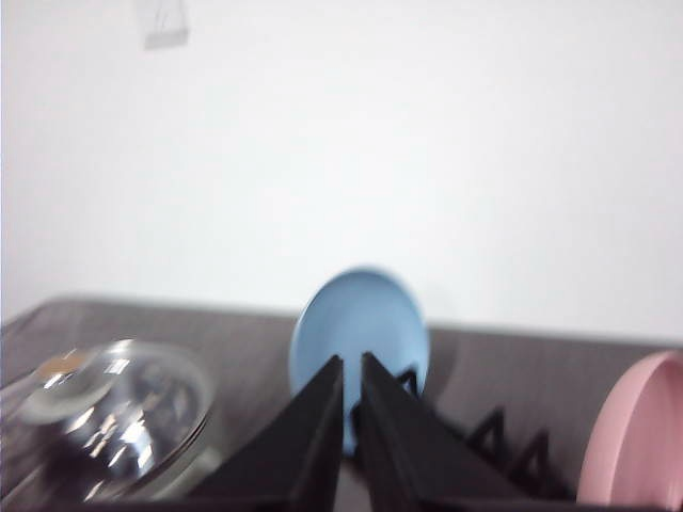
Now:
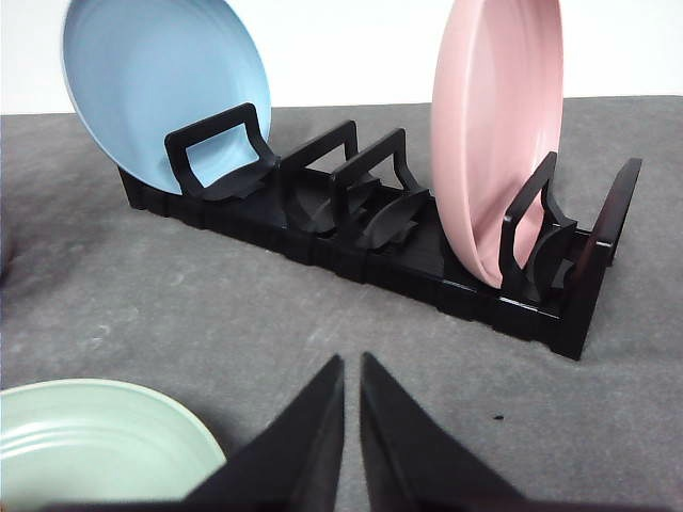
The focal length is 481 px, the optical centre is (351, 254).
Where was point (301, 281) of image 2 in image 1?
out of view
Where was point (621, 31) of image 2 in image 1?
out of view
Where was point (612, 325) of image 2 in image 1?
out of view
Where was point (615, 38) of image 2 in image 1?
out of view
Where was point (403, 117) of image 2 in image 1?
[542, 355]
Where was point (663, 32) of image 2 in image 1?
out of view
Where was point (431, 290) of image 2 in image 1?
out of view
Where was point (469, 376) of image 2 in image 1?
out of view
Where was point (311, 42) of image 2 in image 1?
[462, 280]
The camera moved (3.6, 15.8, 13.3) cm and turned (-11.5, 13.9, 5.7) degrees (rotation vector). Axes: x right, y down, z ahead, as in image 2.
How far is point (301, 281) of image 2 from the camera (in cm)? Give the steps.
Same point in image 1: out of view, so can't triangulate
Estimated depth ≈ 34.9 cm
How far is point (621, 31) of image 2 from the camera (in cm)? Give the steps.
Same point in image 1: out of view, so can't triangulate
Estimated depth ≈ 60.2 cm
